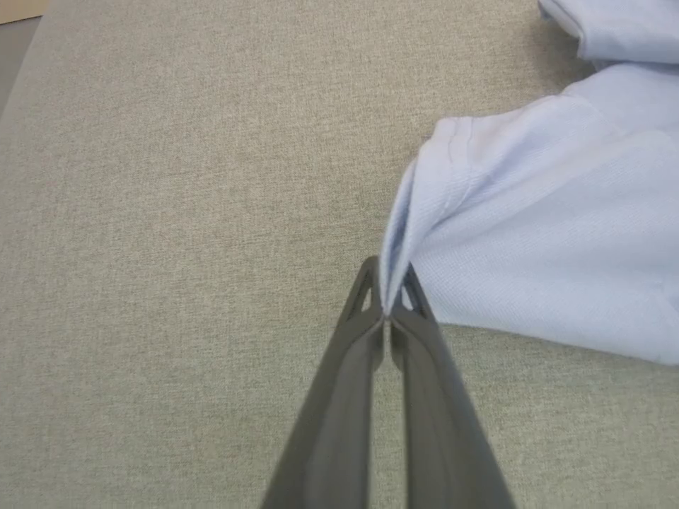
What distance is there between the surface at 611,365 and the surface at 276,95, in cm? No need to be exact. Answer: roughly 23 centimeters
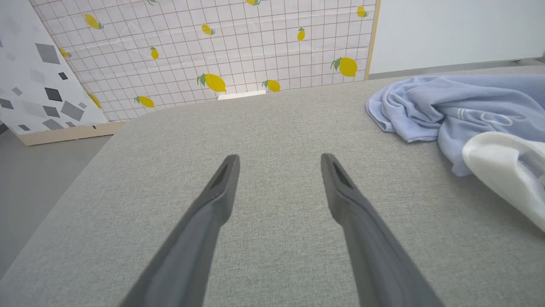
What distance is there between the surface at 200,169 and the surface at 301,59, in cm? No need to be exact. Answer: roughly 75 centimeters
